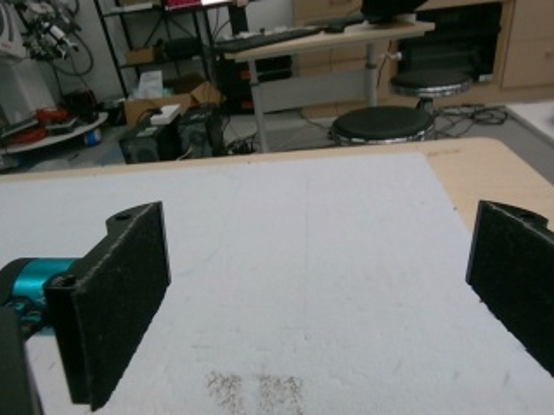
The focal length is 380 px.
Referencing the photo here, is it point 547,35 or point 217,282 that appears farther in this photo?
point 547,35

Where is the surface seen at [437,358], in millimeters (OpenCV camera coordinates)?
(84, 79, 196)

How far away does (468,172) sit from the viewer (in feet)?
1.358

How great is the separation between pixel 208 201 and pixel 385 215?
0.173 metres

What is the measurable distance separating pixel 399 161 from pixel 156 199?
0.867 feet

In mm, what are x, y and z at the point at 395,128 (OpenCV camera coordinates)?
(360, -239, 1139)

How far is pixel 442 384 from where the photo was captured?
0.183 m

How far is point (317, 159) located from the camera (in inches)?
17.26

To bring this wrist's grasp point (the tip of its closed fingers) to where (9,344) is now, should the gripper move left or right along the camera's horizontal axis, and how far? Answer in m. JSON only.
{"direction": "left", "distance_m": 0.047}

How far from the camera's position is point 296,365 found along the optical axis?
20.3 cm

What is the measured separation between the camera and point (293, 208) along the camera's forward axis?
34.8cm

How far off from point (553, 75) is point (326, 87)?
166.8 centimetres

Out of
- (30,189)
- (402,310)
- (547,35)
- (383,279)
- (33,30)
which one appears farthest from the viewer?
(33,30)

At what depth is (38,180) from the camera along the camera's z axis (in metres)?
0.494

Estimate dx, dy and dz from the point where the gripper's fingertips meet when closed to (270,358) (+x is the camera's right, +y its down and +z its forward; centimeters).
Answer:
(-1.3, 7.8, 9.7)

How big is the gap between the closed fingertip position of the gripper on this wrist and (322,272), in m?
0.161

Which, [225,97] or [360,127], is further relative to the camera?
[225,97]

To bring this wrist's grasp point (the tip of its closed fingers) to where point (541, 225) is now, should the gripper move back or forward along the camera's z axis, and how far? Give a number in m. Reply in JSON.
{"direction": "back", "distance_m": 0.030}

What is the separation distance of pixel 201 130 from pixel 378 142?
95.9cm

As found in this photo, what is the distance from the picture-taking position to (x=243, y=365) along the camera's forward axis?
207mm

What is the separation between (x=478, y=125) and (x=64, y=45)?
115.45 inches

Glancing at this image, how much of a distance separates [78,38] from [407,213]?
138.08 inches

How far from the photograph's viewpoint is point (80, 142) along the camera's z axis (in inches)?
115.33

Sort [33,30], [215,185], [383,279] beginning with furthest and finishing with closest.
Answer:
[33,30]
[215,185]
[383,279]

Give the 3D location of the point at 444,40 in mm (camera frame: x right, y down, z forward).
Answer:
(1116, -1117, 2493)

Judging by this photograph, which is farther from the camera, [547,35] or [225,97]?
[225,97]

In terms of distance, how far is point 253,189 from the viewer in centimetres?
39.3
